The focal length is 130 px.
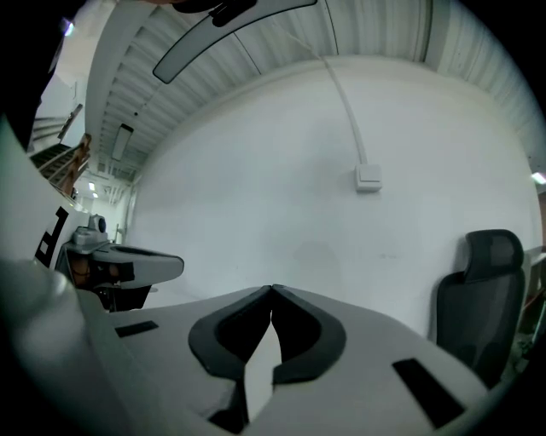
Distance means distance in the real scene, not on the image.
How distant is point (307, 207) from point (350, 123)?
46.4 cm

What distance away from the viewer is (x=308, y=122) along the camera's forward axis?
54.9cm

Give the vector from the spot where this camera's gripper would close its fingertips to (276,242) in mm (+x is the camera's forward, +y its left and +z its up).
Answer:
(406, -17, -41)

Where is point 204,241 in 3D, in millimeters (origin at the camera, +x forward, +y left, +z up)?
(683, 405, -130)

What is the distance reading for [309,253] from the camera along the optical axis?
456mm

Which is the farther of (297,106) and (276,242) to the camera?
(297,106)

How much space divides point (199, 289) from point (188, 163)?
1.004m

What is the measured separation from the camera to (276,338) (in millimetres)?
364

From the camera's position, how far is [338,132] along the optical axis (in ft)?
1.581

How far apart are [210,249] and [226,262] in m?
0.139

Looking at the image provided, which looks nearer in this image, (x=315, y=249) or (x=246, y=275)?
(x=315, y=249)

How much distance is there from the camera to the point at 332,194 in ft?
1.501

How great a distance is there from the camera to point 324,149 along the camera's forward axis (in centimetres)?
49.6

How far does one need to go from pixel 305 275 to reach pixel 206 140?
3.832 ft

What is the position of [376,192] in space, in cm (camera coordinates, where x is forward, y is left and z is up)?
(39.3, -37.5, 10.0)

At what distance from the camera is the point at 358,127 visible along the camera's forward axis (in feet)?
1.462

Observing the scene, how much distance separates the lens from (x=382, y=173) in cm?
39.0

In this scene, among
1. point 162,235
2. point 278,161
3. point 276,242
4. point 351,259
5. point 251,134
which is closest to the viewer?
point 351,259

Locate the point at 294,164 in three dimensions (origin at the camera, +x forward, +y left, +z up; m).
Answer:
(0.539, -0.090, 0.241)

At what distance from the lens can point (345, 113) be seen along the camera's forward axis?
1.568ft

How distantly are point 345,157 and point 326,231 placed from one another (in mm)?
315

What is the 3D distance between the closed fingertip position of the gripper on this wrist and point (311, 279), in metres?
0.396

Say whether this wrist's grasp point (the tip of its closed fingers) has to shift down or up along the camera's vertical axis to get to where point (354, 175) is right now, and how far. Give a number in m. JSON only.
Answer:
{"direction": "up", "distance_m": 0.219}

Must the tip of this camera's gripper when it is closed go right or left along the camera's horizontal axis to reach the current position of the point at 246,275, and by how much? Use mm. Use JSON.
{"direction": "left", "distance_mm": 115}

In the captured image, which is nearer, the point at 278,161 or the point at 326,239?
the point at 326,239

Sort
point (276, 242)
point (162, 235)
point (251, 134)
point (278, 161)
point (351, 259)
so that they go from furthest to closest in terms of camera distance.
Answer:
point (162, 235) > point (251, 134) > point (278, 161) > point (276, 242) > point (351, 259)

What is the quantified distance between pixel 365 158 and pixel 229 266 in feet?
2.521
